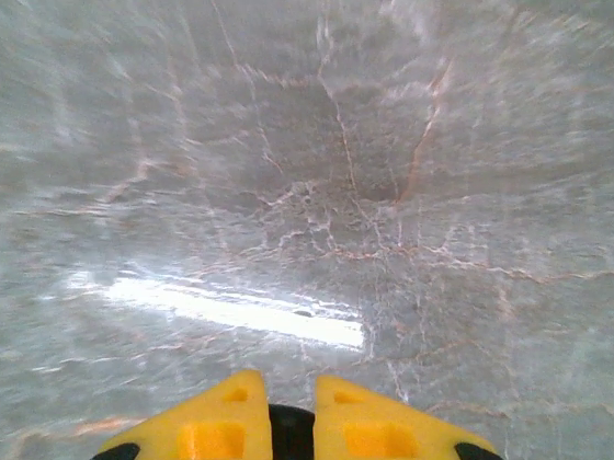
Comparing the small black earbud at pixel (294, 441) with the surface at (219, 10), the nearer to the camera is the small black earbud at pixel (294, 441).
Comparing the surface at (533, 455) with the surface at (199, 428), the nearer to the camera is the surface at (199, 428).
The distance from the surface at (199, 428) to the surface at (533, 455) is 14.6 cm.
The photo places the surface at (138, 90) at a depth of 12.1 cm.
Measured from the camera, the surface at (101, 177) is 13.0 cm away.
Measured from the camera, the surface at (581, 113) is 11.9 cm away.
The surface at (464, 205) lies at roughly 12.9 cm from the camera.
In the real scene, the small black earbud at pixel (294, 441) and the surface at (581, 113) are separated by 11.4 cm, point to point.
